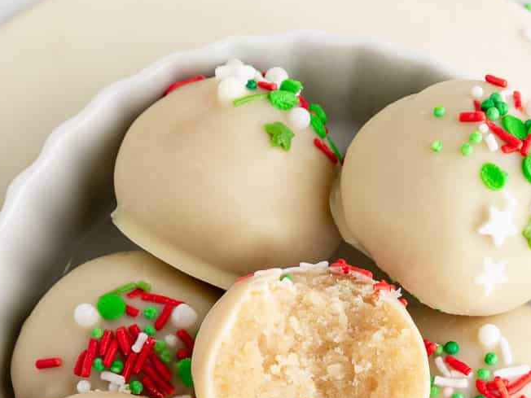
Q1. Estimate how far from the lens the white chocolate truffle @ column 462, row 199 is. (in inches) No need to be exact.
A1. 13

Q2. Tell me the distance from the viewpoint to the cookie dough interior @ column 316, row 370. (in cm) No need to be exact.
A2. 33

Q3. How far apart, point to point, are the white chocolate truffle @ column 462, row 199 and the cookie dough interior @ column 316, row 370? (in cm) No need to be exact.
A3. 3

